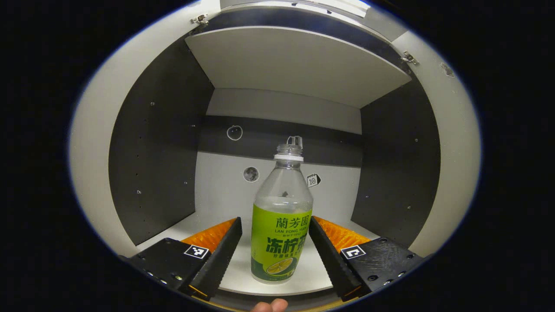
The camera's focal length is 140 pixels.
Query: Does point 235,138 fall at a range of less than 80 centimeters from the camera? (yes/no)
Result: Yes
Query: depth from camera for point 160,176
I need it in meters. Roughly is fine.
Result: 0.19 meters
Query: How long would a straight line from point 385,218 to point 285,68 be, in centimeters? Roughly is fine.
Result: 47 centimeters
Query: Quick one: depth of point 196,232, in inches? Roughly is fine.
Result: 9 inches
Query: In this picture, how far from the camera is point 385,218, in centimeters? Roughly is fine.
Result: 23 centimeters
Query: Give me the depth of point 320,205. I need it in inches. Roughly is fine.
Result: 14 inches
